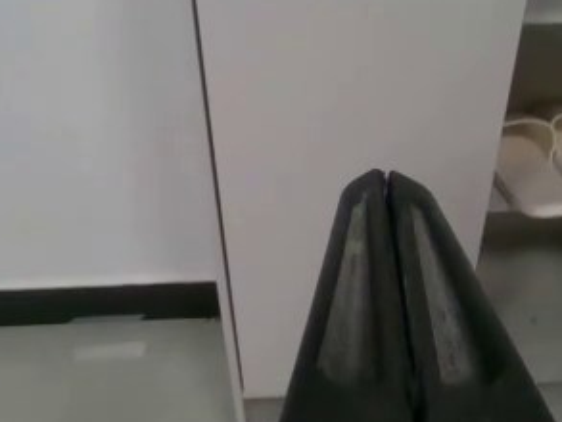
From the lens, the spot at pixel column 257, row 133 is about 48.2 cm away.
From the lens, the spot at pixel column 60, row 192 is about 79.7 cm away.
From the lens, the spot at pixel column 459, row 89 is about 46.1 cm away.
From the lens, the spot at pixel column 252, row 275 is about 57.0 cm away.
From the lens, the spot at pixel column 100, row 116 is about 73.7 cm away.
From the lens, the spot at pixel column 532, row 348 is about 68.5 cm away.
